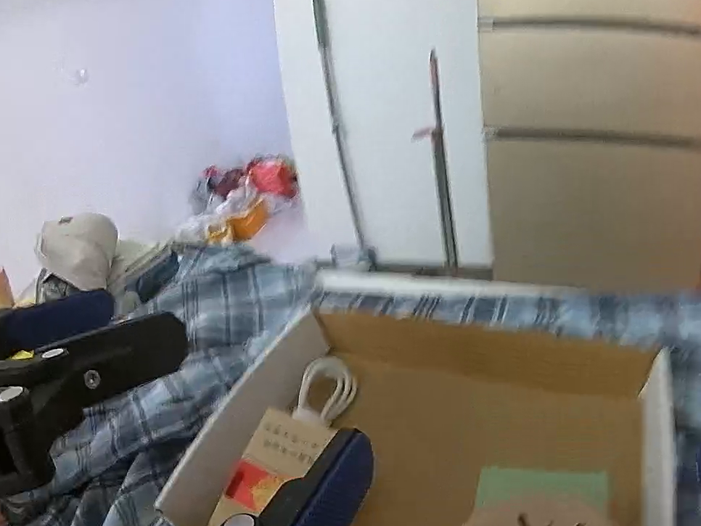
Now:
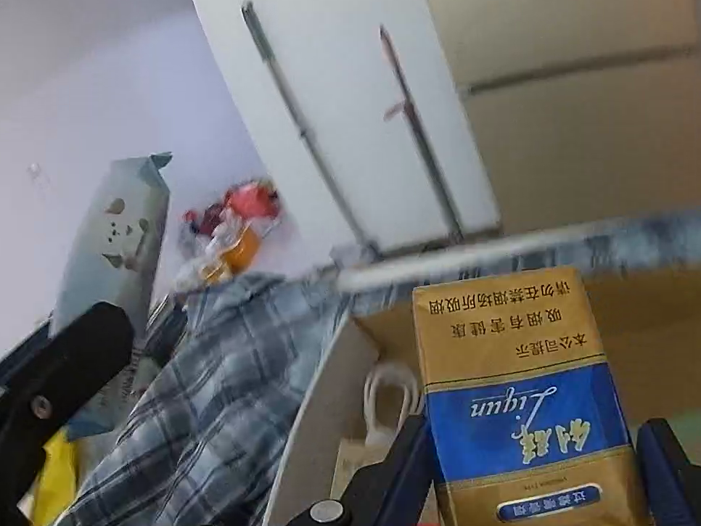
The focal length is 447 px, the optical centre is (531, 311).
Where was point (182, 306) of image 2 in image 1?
[177, 256]
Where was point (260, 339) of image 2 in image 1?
[234, 307]
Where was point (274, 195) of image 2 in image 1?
[294, 178]
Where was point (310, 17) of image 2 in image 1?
[373, 20]
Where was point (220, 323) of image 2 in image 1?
[205, 282]
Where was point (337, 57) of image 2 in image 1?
[386, 66]
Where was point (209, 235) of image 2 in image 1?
[223, 196]
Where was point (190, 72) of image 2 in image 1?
[250, 35]
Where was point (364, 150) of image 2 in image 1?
[388, 161]
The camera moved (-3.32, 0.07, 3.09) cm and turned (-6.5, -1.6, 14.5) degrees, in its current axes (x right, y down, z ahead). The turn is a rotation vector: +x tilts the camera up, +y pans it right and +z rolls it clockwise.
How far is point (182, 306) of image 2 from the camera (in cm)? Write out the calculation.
Match in image 1: (177, 256)
Lens distortion: too large to triangulate
Estimated depth ≈ 41.5 cm
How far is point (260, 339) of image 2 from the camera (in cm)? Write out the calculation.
Match in image 1: (234, 307)
Lens distortion: too large to triangulate
Estimated depth ≈ 31.4 cm
